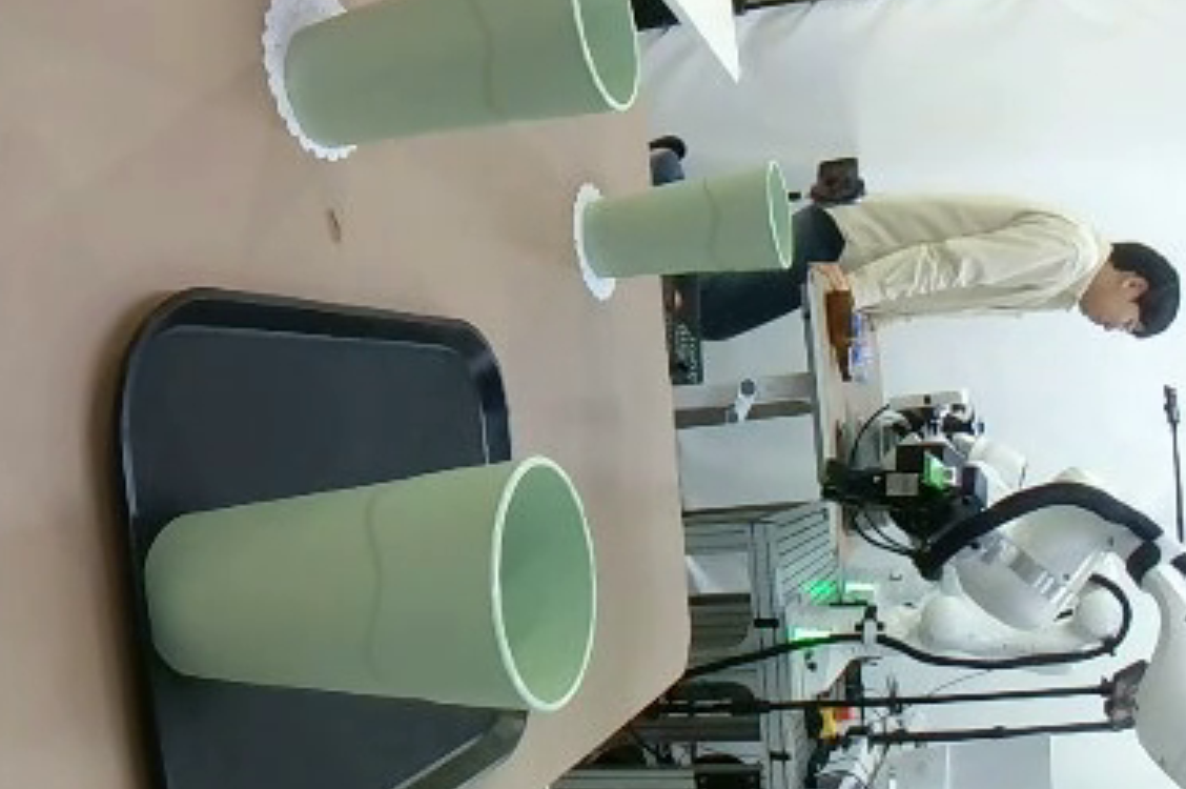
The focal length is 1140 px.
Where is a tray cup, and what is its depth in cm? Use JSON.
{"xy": [380, 591], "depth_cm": 36.3}
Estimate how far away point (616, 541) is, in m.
1.030
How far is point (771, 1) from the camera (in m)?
3.363
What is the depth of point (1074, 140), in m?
3.167
